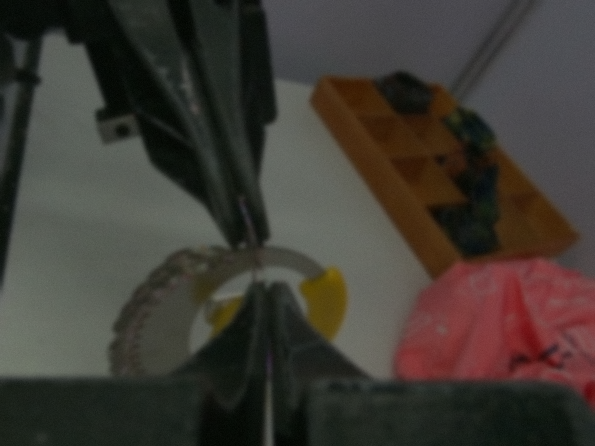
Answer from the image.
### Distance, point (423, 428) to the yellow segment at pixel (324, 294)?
Around 14.9cm.

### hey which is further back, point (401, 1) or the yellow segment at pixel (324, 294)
Point (401, 1).

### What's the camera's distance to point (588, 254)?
Around 69.4cm.

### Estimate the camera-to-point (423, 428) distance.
Around 3.2cm.

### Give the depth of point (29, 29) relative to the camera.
Around 26.1cm.

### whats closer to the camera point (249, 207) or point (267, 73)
Point (249, 207).

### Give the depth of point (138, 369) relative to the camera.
Around 16.7cm.

